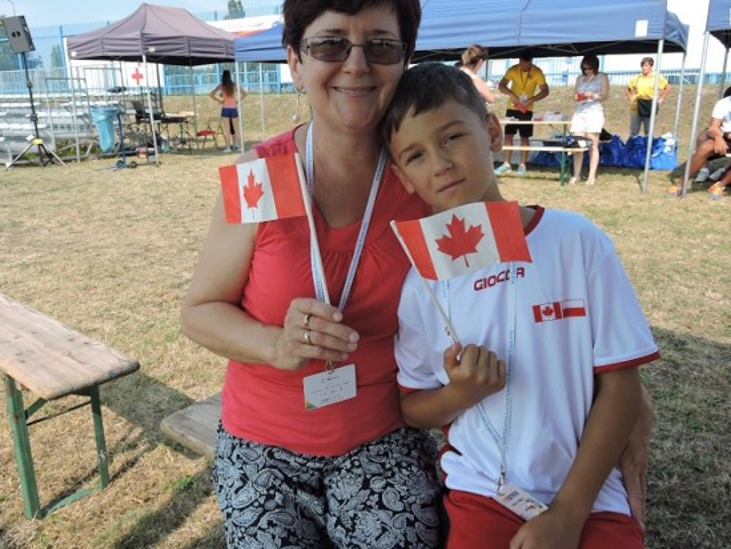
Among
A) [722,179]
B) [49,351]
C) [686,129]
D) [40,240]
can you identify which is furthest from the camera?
[686,129]

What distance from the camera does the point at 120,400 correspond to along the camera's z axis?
3.44 metres

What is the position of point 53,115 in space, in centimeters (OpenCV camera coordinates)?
(-729, -373, 1441)

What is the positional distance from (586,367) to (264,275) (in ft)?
2.57

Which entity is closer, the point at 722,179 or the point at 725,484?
the point at 725,484

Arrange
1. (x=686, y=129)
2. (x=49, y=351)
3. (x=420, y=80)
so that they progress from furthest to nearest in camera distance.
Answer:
(x=686, y=129)
(x=49, y=351)
(x=420, y=80)

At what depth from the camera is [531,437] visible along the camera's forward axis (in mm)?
1393

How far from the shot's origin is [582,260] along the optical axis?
4.56ft

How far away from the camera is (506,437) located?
1.42m

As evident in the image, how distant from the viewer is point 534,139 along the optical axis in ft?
38.5

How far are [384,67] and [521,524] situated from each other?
1081mm

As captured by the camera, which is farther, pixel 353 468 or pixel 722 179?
pixel 722 179

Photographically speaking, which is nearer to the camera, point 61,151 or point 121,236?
point 121,236

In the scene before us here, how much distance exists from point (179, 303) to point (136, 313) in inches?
13.4

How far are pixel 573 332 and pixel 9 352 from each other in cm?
208

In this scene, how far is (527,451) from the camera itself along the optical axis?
1394mm

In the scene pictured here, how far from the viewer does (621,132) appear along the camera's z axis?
51.5 ft

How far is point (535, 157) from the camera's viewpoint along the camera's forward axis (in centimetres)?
1163

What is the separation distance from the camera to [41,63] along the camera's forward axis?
1116 inches

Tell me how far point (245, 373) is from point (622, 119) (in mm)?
17146

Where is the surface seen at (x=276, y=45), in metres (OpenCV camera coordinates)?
(-1.51, -3.87, 10.55)

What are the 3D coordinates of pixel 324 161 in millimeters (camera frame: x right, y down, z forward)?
(-108, -295, 1637)

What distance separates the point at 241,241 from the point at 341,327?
0.42 m
